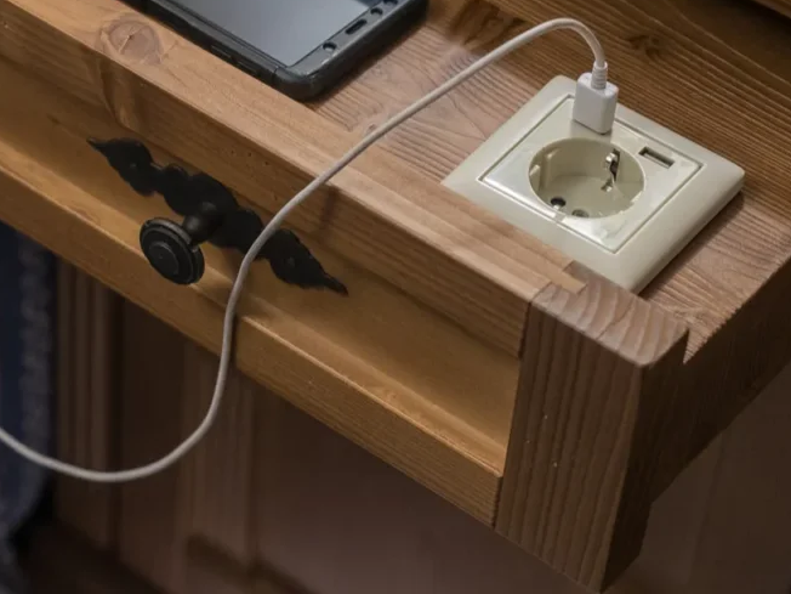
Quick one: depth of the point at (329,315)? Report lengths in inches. 44.7 inches
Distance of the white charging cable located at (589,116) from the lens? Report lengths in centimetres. 112.7 centimetres
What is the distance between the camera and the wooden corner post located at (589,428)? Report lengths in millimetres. 1056 millimetres
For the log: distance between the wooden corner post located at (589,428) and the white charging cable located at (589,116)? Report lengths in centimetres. 13.0 centimetres
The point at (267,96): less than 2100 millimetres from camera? Yep
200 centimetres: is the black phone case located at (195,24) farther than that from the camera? Nope
